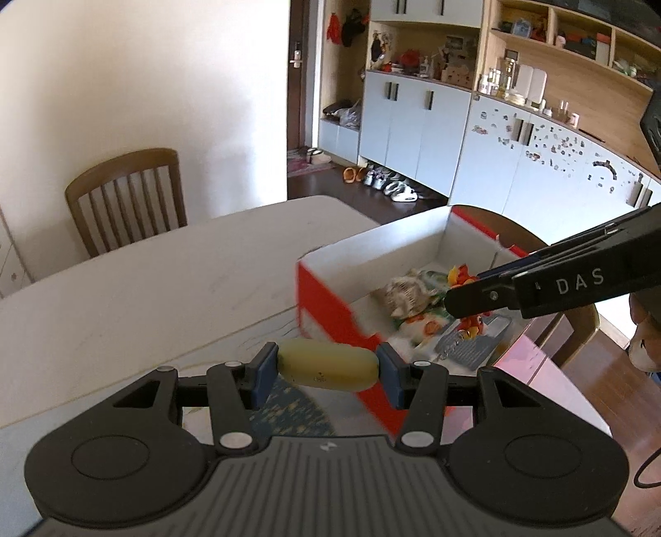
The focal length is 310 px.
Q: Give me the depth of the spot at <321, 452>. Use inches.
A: 2.2 in
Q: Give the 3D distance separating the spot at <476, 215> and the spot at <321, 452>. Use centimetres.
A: 71.7 cm
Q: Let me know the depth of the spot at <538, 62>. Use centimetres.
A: 131.5 cm
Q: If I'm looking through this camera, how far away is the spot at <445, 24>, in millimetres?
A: 1457 mm
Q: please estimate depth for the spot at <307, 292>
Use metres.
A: 0.339 m
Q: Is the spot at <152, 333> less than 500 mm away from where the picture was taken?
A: yes
